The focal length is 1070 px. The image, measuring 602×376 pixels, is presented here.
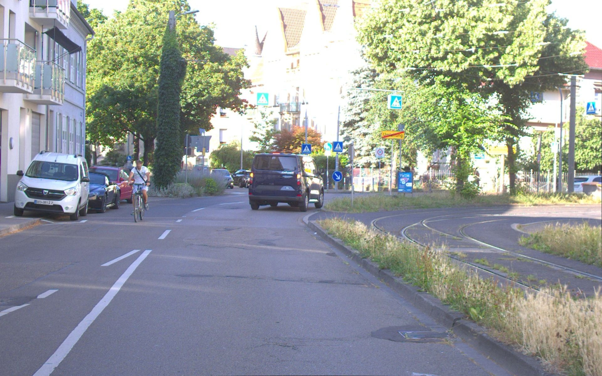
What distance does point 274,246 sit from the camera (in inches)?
840

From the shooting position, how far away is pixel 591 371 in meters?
7.03

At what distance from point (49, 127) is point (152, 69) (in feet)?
89.9

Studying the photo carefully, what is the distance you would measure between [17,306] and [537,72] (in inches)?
1498

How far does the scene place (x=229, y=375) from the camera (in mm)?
8147

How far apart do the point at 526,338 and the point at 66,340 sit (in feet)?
13.1

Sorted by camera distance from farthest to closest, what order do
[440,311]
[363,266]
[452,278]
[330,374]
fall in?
[363,266] > [452,278] > [440,311] > [330,374]

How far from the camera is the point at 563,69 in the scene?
165 ft

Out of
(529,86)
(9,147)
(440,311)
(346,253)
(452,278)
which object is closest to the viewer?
(440,311)

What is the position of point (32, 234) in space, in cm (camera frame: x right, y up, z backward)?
(-597, -112, -2406)

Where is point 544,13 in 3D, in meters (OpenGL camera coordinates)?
(10.64, 7.38, -46.56)

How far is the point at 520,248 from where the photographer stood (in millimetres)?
21946

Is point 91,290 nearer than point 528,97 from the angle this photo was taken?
Yes

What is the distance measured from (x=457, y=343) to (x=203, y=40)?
62.8 metres

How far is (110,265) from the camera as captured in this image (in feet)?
54.5

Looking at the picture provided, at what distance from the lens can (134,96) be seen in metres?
70.2

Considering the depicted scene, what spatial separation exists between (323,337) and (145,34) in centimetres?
6397

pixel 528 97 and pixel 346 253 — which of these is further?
pixel 528 97

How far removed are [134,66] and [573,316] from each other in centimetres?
6349

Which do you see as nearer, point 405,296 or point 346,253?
point 405,296

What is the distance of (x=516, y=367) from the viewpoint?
328 inches

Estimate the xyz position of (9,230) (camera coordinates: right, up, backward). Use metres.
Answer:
(-6.30, -1.01, -23.35)

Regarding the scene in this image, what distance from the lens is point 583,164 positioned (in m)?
70.0
